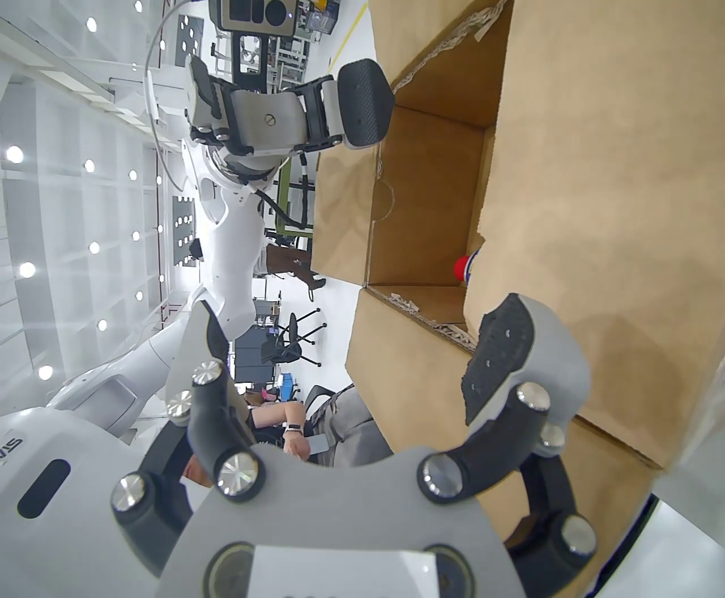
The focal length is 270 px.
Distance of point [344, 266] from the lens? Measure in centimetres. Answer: Close to 40.8 cm.
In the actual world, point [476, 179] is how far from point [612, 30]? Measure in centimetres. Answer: Around 28.8 cm.
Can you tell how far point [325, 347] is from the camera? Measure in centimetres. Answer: It's 352.2 cm away.
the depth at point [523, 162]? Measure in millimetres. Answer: 144 mm, roughly.
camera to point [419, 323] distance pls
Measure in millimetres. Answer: Its depth is about 228 mm.
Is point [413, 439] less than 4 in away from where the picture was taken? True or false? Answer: false
